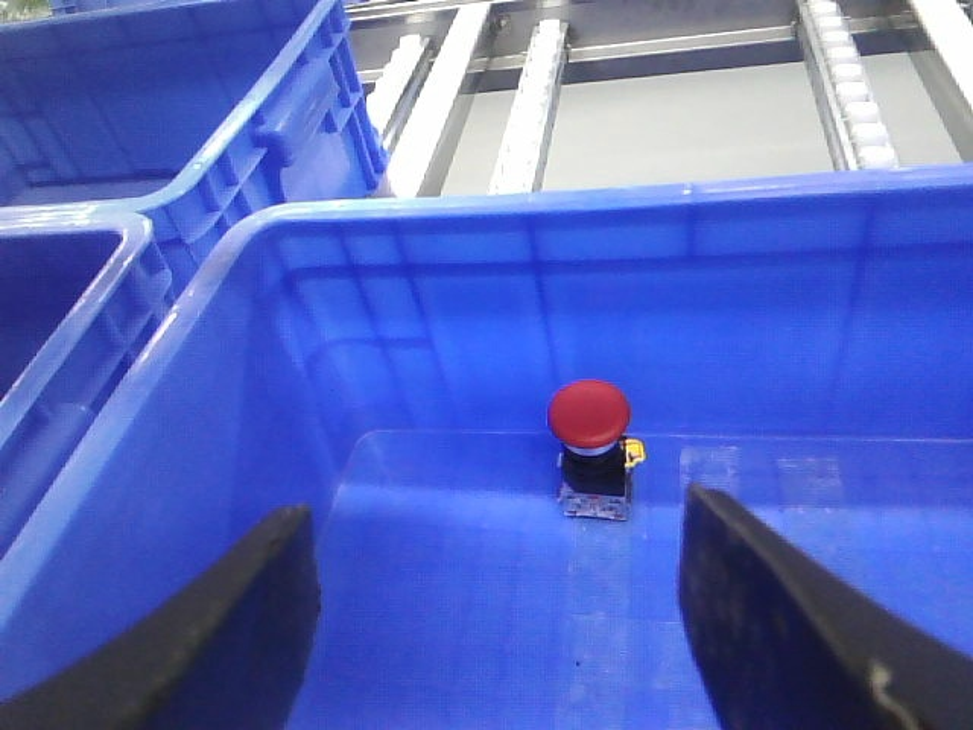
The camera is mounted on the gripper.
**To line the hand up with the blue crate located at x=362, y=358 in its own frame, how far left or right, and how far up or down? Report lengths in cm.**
6.7 centimeters left; 7.5 centimeters down

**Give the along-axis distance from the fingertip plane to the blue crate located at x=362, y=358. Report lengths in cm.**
27.8 centimeters

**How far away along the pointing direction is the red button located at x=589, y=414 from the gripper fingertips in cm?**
20.5 centimeters

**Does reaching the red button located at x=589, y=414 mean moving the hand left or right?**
right

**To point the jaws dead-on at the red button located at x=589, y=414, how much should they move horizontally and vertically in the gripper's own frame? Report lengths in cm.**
4.6 centimeters right; 7.5 centimeters down

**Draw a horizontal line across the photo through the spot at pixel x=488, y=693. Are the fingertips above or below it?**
above

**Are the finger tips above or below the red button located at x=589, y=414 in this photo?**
below

